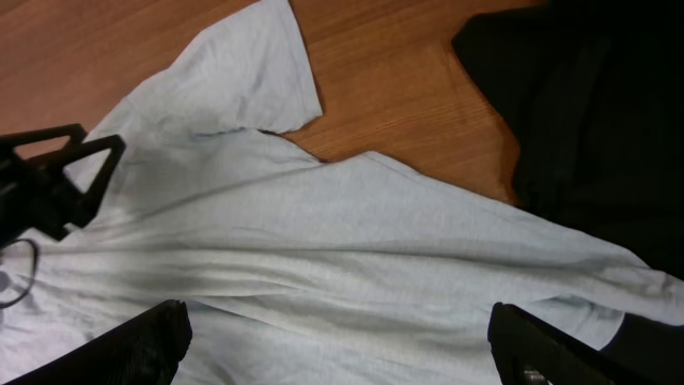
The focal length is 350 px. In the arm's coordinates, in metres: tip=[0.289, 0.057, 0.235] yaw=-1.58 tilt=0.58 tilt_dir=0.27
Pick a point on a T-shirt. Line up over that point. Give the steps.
T-shirt: pixel (340, 265)
Going straight down, the gripper lands at: (384, 260)
Error right in the image ~ -0.044 m
Error up in the image ~ -0.005 m
Image right, in the arm's axes = (cos(yaw), sin(yaw)) = (cos(-1.58), sin(-1.58)) = (-0.009, -1.000)
Image up, in the arm's axes = (-sin(yaw), cos(yaw)) = (1.000, -0.009)
Move = error right * image right + error up * image up = -0.044 * (-0.009, -1.000) + (-0.005) * (1.000, -0.009) = (-0.005, 0.044) m
New position = tip + move = (0.289, 0.057) + (-0.005, 0.044) = (0.284, 0.101) m
Length of the move = sqrt((-0.005)**2 + 0.044**2) = 0.044 m
Lined up before the move (within 0.02 m)? 0.044 >= 0.02, so no
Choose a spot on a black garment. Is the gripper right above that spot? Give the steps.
Black garment: pixel (573, 62)
Going straight down, the gripper lands at: (384, 260)
Error right in the image ~ 0.172 m
Error up in the image ~ 0.182 m
Image right, in the arm's axes = (cos(yaw), sin(yaw)) = (cos(-1.58), sin(-1.58)) = (-0.009, -1.000)
Image up, in the arm's axes = (-sin(yaw), cos(yaw)) = (1.000, -0.009)
Move = error right * image right + error up * image up = 0.172 * (-0.009, -1.000) + 0.182 * (1.000, -0.009) = (0.180, -0.174) m
New position = tip + move = (0.289, 0.057) + (0.180, -0.174) = (0.469, -0.117) m
Length of the move = sqrt(0.180**2 + (-0.174)**2) = 0.250 m
Lined up (within 0.02 m)? 0.250 >= 0.02, so no
